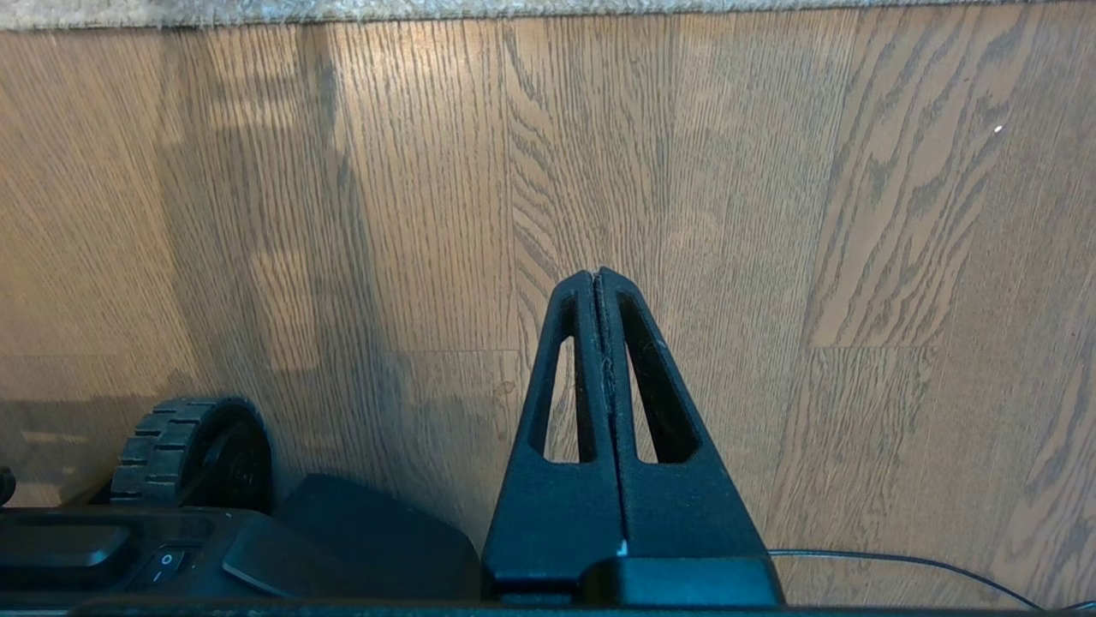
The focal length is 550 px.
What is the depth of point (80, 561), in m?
0.322
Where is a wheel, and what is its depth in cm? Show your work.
Pixel: (195, 452)
Endpoints: (123, 449), (269, 454)
Size in pixels = sqrt((269 - 123)**2 + (454 - 449)**2) = 146 px
True size ~ 12.3 cm
Depth = focal length * true size / size in pixels = 550 * 12.3 / 146 = 46.3 cm
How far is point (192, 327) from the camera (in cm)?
50.0
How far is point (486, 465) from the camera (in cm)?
54.6
